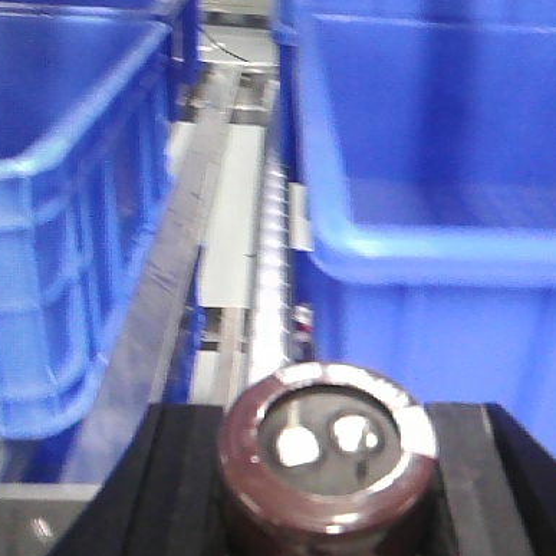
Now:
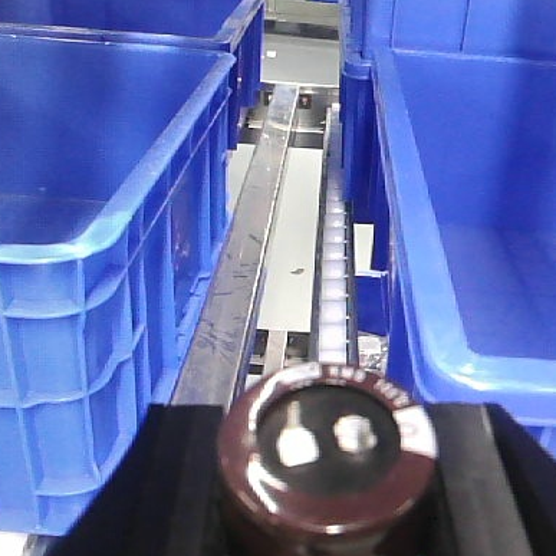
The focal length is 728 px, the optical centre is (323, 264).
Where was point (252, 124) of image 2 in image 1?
[193, 102]
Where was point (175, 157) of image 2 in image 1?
[113, 106]
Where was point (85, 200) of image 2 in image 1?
hidden
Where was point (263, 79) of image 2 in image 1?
[203, 59]
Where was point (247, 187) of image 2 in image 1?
[189, 153]
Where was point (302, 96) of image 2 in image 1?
[243, 76]
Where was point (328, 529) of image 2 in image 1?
moved
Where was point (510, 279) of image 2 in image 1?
[430, 223]
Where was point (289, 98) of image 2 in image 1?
[230, 76]
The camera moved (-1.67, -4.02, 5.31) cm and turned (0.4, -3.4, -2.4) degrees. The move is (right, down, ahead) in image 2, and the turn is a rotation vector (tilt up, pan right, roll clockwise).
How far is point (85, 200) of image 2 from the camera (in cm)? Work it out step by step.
Same point in image 1: hidden, so can't triangulate
Depth by eye ≈ 69.8 cm
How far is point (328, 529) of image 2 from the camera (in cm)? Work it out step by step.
Same point in image 1: it moved, so can't triangulate
Depth by eye ≈ 8.1 cm
